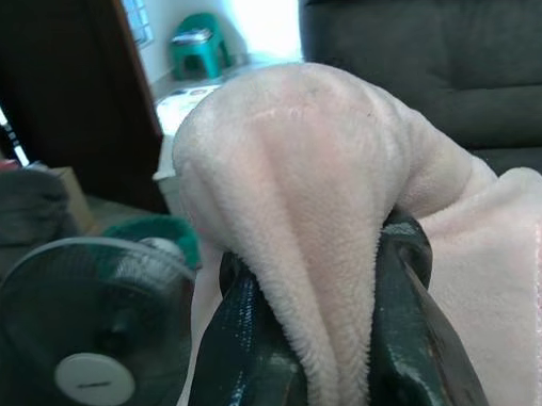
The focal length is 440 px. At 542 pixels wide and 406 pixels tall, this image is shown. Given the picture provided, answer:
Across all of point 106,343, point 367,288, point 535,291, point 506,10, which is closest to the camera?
point 367,288

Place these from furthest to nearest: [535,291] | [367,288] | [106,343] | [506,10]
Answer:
[506,10], [106,343], [535,291], [367,288]

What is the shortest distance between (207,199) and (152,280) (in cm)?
58.6

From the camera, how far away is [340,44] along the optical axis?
887 millimetres

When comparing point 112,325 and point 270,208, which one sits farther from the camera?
point 112,325

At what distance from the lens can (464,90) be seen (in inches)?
33.81

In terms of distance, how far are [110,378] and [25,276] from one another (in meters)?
0.183

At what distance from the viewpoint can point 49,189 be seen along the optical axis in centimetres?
84.2

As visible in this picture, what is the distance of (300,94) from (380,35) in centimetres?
87.8

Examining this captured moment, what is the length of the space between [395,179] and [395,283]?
2.0cm

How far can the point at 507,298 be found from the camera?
104 mm

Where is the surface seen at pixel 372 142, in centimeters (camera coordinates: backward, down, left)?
(-7.3, -1.0, -1.7)

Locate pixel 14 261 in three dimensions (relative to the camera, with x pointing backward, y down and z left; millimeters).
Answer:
(-719, 96, 419)

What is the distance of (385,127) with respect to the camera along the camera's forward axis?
78 millimetres

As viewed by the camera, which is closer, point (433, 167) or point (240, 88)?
point (240, 88)

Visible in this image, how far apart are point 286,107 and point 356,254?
0.087ft

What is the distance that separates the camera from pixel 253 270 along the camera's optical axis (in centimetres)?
6.4

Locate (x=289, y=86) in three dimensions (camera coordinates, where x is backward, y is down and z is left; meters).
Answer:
(-0.076, -0.020, -0.003)

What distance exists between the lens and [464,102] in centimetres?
86.1

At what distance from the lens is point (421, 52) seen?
0.855 m

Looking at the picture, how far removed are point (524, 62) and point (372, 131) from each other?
36.81 inches

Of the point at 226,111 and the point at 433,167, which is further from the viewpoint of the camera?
the point at 433,167

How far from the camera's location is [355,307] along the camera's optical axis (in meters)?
0.060
